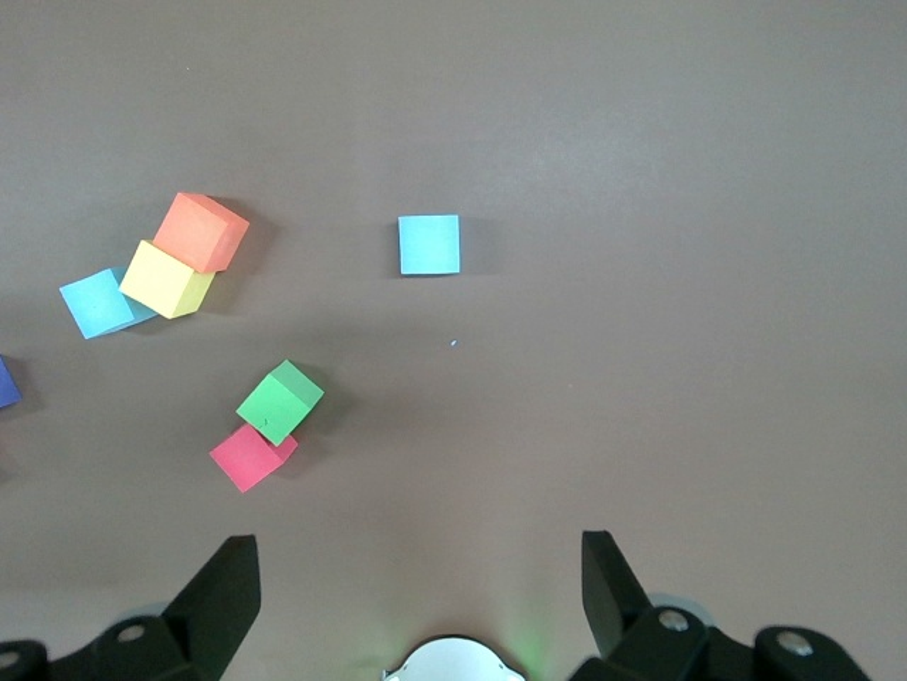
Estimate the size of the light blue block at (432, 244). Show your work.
Actual span ~ 5.9 cm
Opposite edges: (400, 246), (459, 244)
Span in pixels = sqrt((459 - 400)**2 + (246 - 244)**2) = 59 px
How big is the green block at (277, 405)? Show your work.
Actual span ~ 7.9 cm
Opposite edges: (257, 429), (304, 374)
Span in pixels = sqrt((304 - 257)**2 + (429 - 374)**2) = 72 px
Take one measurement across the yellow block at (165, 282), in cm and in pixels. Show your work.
Actual span ~ 5.8 cm
Opposite edges: (153, 308), (177, 259)
Span in pixels = sqrt((177 - 153)**2 + (308 - 259)**2) = 55 px
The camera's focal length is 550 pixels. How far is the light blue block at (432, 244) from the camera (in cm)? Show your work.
Distance = focal length * actual span / span in pixels = 550 * 5.9 / 59 = 55.0 cm
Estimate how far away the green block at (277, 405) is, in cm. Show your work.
Distance = focal length * actual span / span in pixels = 550 * 7.9 / 72 = 60.3 cm
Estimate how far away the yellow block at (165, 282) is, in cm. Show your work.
Distance = focal length * actual span / span in pixels = 550 * 5.8 / 55 = 58.0 cm
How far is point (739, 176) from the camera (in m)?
0.596
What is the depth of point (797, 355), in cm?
63.4
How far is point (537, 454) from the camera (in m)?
0.664
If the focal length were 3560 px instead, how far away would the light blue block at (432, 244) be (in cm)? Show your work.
Distance = focal length * actual span / span in pixels = 3560 * 5.9 / 59 = 356.0 cm
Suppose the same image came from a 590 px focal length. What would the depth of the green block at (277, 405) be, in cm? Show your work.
Distance = focal length * actual span / span in pixels = 590 * 7.9 / 72 = 64.7 cm
